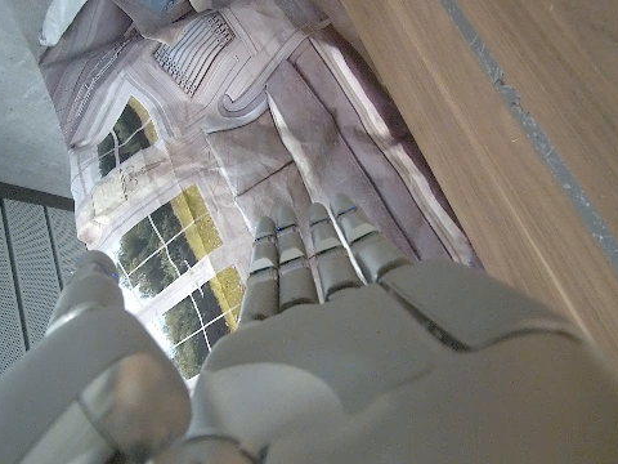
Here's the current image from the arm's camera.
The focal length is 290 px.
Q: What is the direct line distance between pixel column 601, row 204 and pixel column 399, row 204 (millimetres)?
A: 335 millimetres.
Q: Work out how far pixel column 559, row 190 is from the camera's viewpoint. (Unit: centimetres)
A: 29.8 centimetres.
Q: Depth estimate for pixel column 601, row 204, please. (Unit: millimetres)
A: 262 millimetres.
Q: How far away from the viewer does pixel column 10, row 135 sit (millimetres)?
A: 989 millimetres.
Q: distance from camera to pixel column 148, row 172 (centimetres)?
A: 63.8 centimetres.
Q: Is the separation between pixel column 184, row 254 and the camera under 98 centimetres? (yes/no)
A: Yes.
